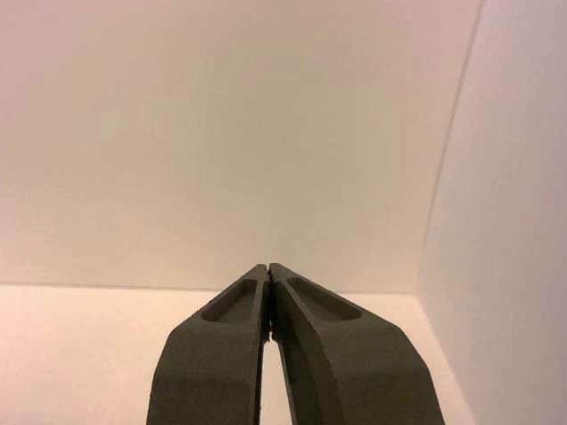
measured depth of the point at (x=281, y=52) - 50.1 centimetres
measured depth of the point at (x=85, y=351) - 53.7 centimetres
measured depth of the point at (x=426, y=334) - 60.9 centimetres
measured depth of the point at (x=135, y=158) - 55.4 centimetres
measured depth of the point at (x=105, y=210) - 58.9 centimetres
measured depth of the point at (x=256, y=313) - 9.4 centimetres
